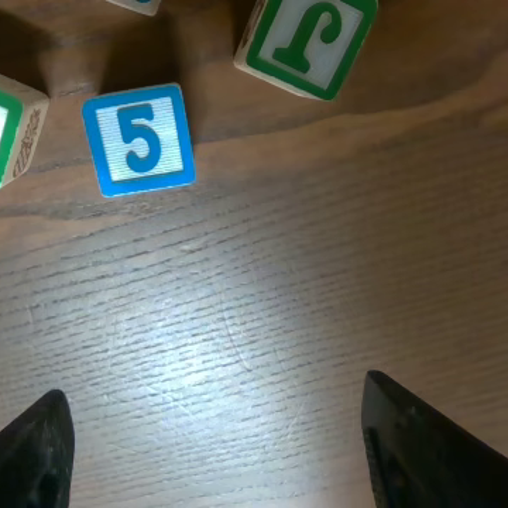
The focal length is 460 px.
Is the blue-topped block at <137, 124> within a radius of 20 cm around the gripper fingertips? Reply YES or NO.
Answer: YES
